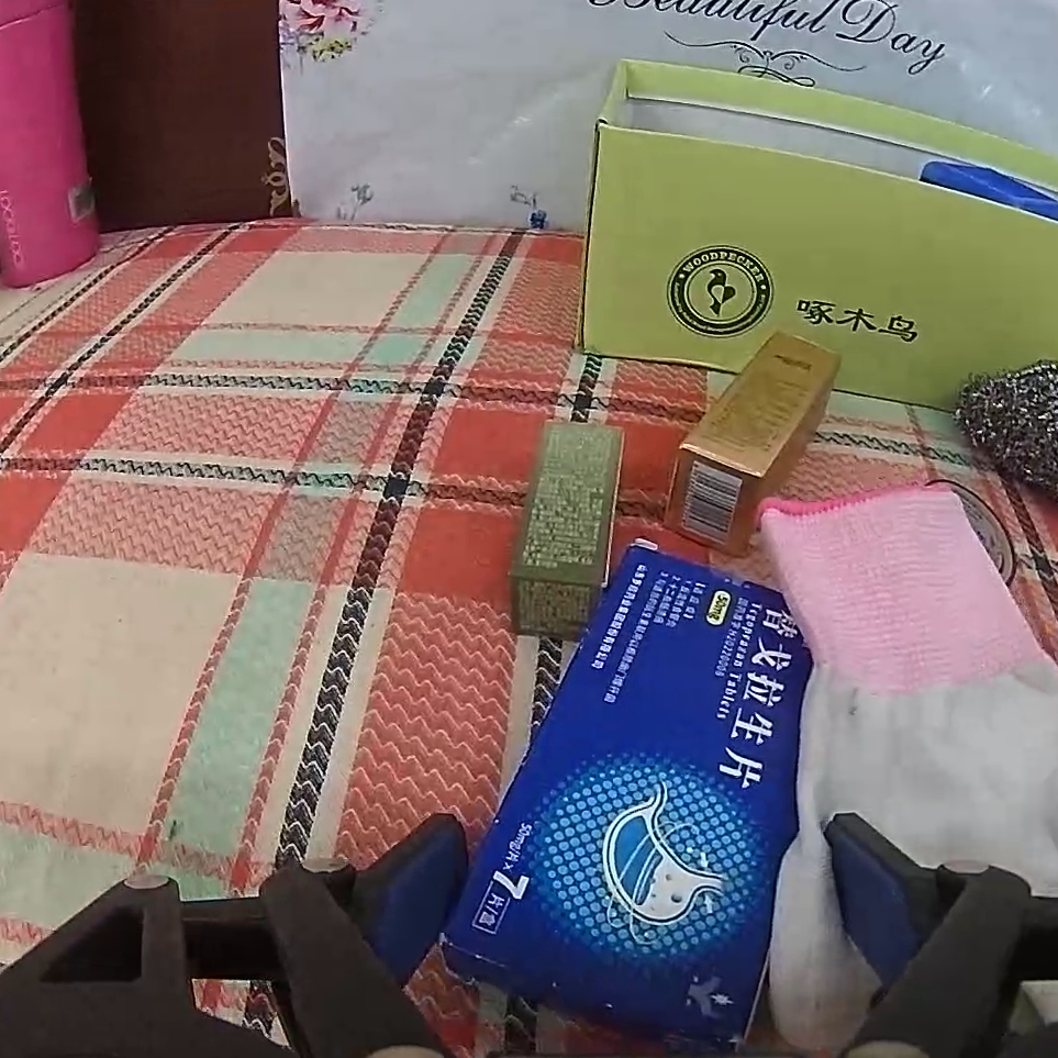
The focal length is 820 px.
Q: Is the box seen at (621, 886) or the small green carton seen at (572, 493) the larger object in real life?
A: The box
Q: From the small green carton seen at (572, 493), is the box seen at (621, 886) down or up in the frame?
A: Down
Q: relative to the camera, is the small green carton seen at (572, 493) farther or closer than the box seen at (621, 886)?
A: Farther
